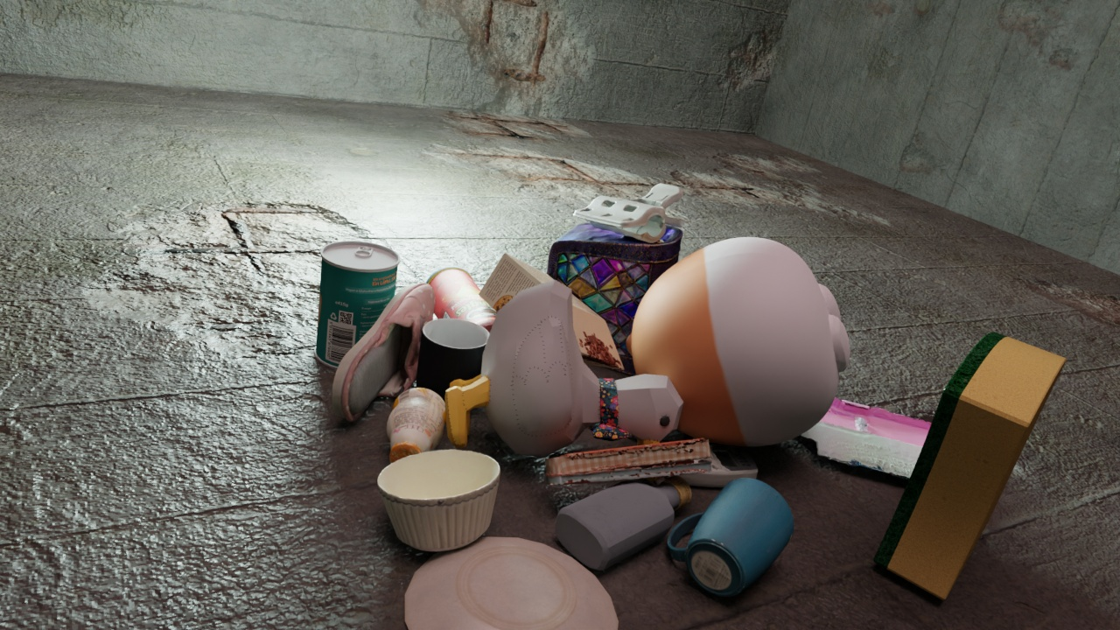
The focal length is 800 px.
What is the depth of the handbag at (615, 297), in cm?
119.6
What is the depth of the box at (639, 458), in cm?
86.1
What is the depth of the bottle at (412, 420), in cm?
88.7
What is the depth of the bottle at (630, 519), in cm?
83.0
